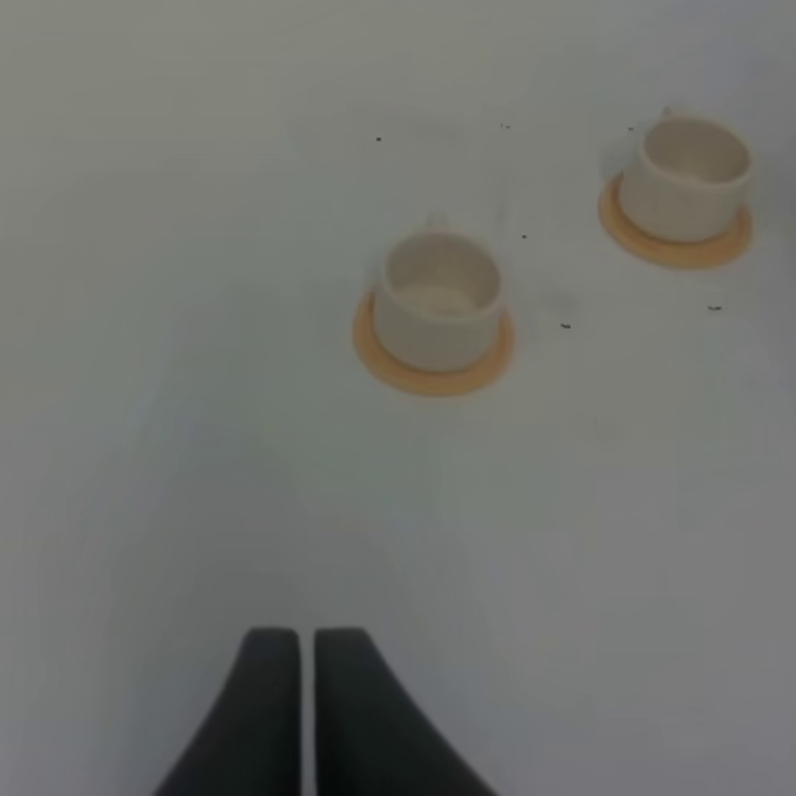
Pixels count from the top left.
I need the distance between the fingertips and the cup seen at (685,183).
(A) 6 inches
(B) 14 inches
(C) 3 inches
(B)
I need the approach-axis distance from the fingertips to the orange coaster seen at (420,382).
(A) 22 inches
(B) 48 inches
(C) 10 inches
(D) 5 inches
(C)
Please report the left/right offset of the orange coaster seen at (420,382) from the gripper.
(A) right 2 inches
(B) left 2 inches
(A)
